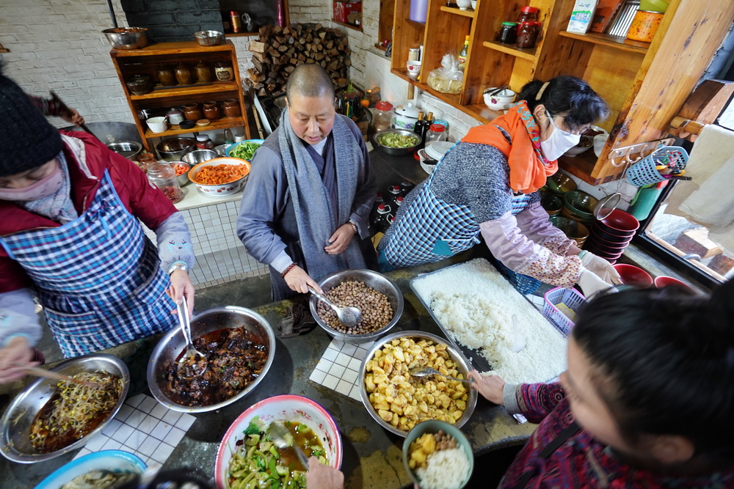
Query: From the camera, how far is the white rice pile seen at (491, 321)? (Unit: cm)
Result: 133.8
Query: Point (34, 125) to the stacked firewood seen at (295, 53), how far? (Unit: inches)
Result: 102.0
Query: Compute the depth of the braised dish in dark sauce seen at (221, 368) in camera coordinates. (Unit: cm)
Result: 111.9
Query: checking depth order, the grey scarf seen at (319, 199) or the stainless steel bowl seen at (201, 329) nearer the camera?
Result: stainless steel bowl
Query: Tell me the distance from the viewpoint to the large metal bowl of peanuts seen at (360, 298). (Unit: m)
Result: 1.312
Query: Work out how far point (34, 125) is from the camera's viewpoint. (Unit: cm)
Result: 86.5
